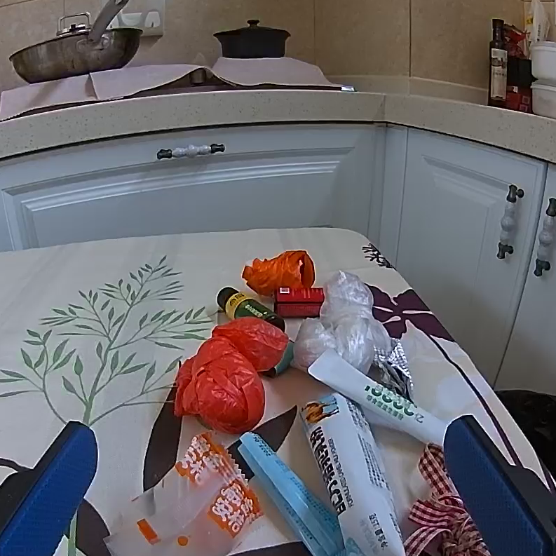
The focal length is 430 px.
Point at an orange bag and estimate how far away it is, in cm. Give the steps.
Pixel: (292, 270)
Edges: (246, 282), (313, 265)
Span in the image = √((313 − 246)² + (282 − 265)²) = 69 px
Actual span ≈ 6.0 cm
Distance from the camera = focal length × actual span ÷ span in the image = 430 × 6.0 ÷ 69 = 37.4 cm
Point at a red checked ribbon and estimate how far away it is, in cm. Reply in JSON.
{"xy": [439, 517], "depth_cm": 16.4}
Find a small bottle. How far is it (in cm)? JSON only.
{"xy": [498, 55], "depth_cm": 80.1}
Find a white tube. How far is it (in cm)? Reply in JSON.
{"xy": [381, 406], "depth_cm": 23.0}
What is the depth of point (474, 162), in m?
0.638
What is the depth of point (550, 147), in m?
0.468
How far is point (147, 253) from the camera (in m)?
0.489
